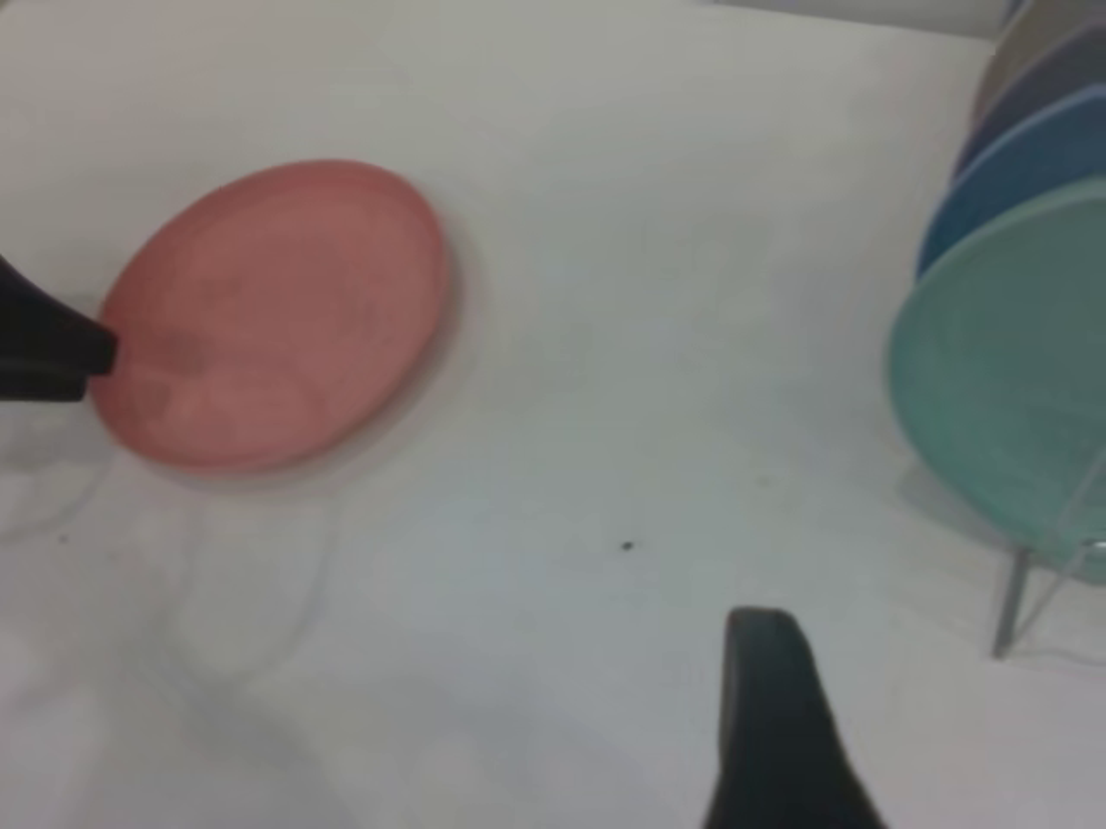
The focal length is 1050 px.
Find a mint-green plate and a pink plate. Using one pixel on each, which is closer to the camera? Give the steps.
Mint-green plate: at (996, 358), depth ~ 35.4 cm
Pink plate: at (279, 310), depth ~ 59.5 cm
Compare the depths: 35.4 < 59.5
Closer to the camera: mint-green plate
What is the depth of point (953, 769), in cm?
38.0
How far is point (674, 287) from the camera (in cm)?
53.4
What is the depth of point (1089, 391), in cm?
34.9
